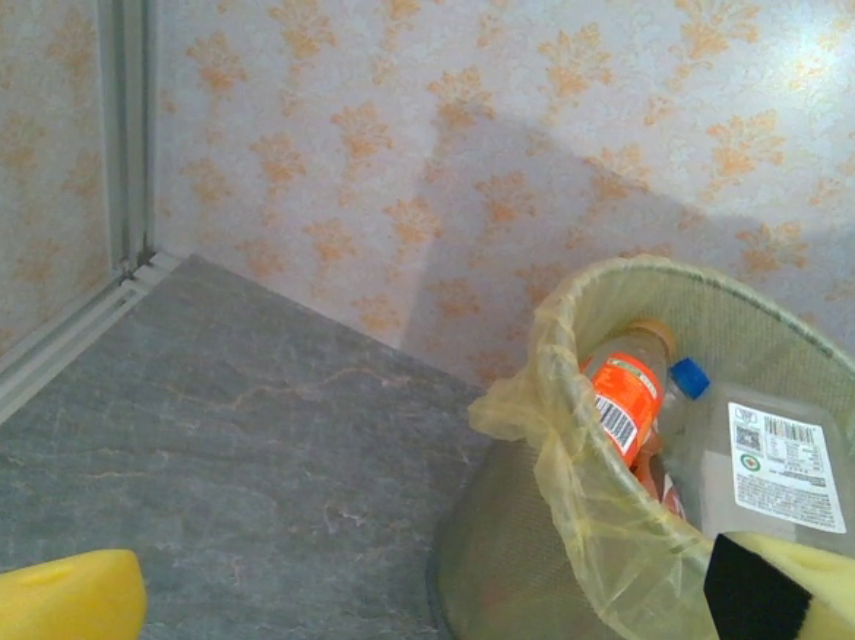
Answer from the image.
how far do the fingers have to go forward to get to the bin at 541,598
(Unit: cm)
17.3 centimetres
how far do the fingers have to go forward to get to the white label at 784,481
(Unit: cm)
21.4 centimetres
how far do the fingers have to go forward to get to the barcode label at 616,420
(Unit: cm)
20.9 centimetres
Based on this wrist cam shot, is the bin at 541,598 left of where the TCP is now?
no
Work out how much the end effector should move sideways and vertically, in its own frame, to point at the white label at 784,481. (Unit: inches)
8.7 inches right, 6.0 inches down
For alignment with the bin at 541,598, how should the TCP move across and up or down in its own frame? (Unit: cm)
7.1 centimetres right, 20.6 centimetres down
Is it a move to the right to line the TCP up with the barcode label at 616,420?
yes
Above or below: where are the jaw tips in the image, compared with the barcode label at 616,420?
below
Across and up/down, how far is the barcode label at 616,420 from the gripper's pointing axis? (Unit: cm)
11.0 centimetres right, 10.5 centimetres down
